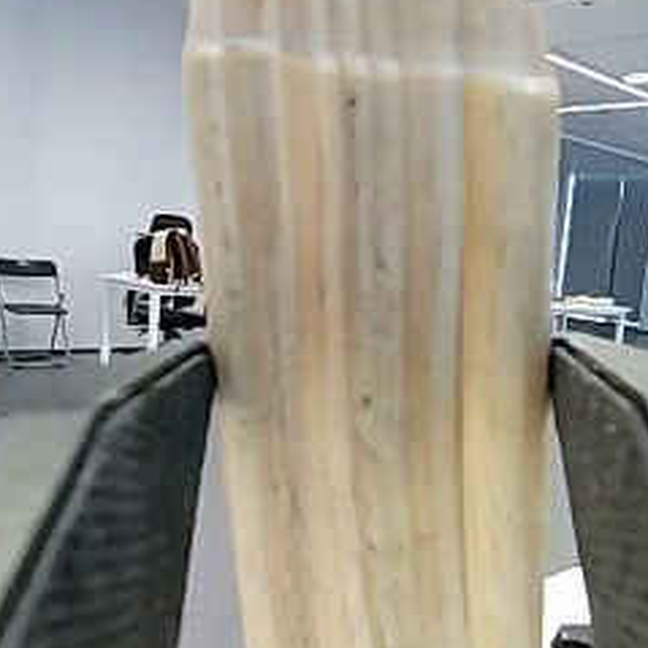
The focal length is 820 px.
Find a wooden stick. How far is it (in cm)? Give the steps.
Location: (372, 93)
Endpoints: (214, 334), (547, 322)
Apparent size = sqrt((547 - 214)^2 + (334 - 322)^2) = 333 px
Physical size: about 3.9 cm
Distance = focal length * physical size / apparent size = 820 * 3.9 / 333 = 9.6 cm
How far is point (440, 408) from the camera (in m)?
0.096
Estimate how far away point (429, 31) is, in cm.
8.8
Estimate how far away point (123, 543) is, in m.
0.071
